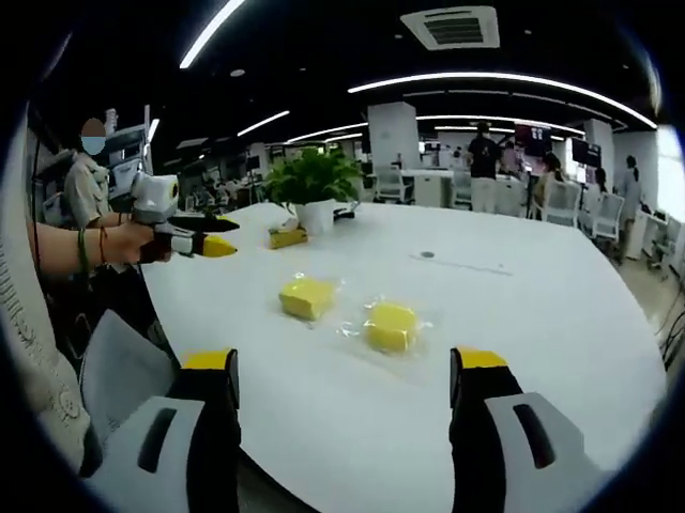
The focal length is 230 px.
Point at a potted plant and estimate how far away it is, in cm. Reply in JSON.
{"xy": [315, 181], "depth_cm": 75.2}
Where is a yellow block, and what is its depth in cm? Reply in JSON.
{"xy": [391, 326], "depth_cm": 31.6}
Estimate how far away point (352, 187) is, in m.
0.852
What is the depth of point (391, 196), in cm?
338.3
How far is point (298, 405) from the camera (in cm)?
23.9
